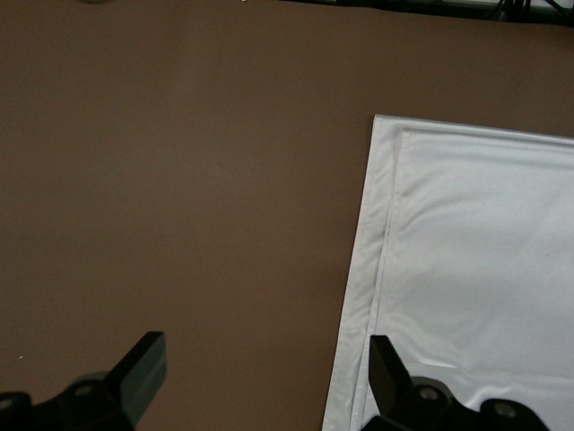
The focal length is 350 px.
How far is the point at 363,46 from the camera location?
51.4cm

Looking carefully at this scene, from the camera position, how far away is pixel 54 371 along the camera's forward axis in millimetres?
573

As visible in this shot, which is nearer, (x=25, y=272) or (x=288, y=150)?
(x=288, y=150)

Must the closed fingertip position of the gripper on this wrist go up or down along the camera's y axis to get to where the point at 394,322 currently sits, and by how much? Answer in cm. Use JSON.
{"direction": "down", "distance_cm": 9.6}

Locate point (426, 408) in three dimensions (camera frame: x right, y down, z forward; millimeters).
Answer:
(39, 54, 99)

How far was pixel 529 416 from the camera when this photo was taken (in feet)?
0.315

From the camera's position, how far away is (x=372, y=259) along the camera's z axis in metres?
0.528

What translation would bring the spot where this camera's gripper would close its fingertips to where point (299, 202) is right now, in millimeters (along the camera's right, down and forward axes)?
(24, -88, 369)

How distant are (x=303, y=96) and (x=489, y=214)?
327mm

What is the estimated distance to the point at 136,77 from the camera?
0.536m

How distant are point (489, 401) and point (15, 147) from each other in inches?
27.39

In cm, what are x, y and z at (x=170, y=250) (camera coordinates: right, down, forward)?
(-18.9, 5.0, 55.0)

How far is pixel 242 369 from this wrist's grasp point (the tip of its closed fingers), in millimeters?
434

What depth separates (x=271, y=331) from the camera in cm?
54.8

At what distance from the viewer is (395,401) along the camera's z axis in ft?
0.369

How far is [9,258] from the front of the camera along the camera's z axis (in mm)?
566

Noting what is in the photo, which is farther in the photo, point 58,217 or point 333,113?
point 58,217

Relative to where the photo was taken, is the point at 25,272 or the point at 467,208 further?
the point at 25,272

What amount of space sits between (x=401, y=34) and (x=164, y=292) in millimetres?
536

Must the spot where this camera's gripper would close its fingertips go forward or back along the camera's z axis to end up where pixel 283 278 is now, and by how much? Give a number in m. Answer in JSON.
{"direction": "forward", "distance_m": 0.377}

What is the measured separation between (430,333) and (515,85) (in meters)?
0.388

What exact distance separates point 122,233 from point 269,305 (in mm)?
262

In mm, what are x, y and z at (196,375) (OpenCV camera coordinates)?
(-151, 253, 560)

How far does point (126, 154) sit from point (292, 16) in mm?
332

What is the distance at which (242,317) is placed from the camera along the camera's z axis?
21.64 inches
